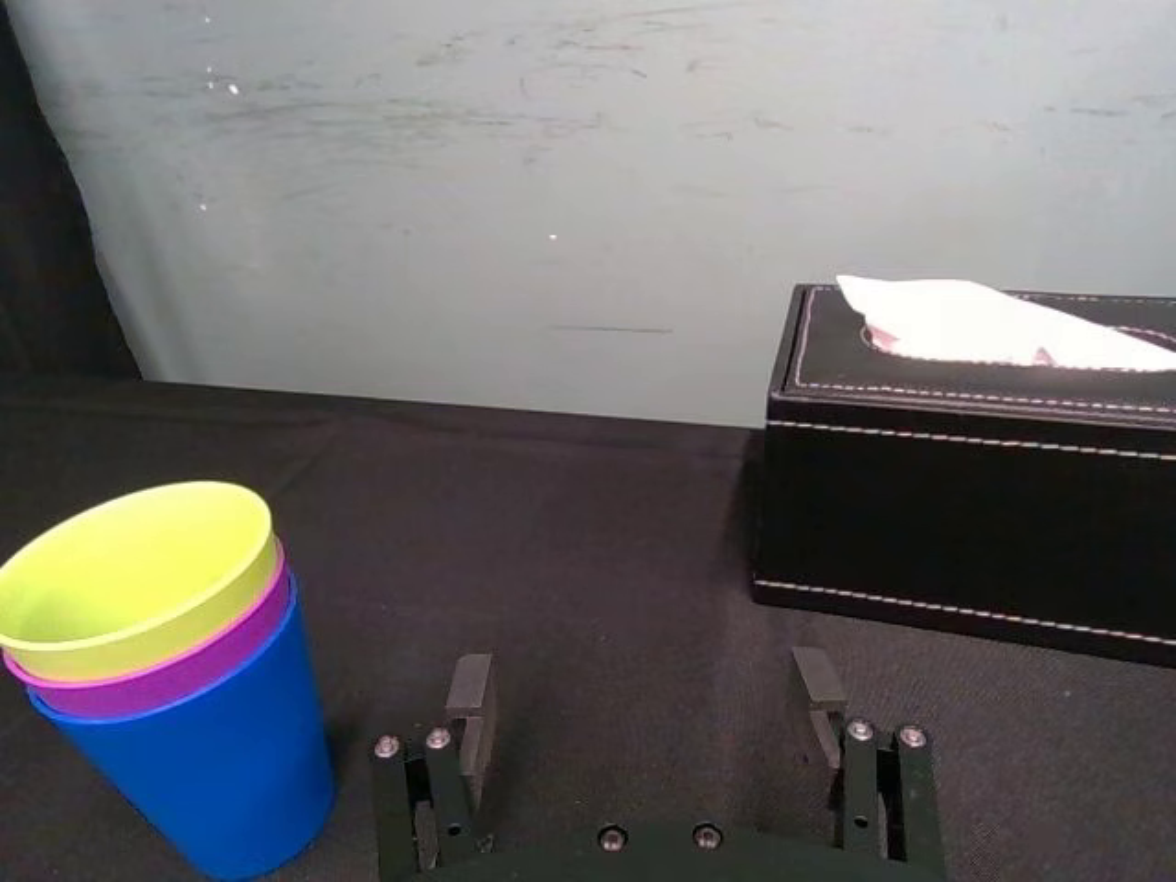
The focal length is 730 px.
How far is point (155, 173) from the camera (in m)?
0.769
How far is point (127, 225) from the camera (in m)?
0.814
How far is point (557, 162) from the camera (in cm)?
63.7
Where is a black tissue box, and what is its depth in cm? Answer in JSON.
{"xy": [974, 469], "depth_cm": 24.0}
